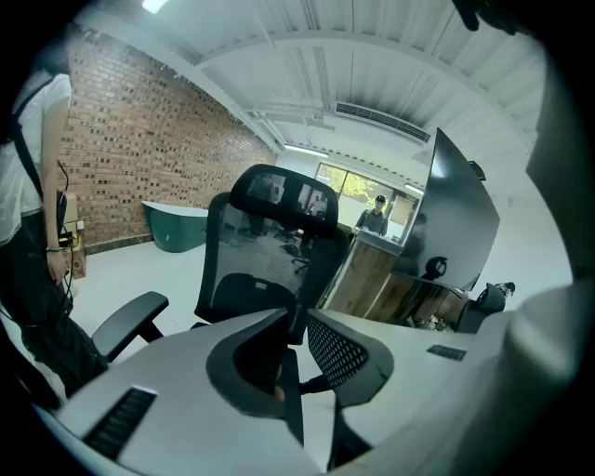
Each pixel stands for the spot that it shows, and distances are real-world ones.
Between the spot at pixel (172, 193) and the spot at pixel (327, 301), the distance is 272 cm.
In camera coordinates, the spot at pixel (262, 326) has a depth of 7 cm.
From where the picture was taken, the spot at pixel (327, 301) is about 117 cm away.
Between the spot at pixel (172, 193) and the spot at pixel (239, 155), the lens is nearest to the spot at pixel (172, 193).
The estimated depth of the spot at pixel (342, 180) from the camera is 384 cm.
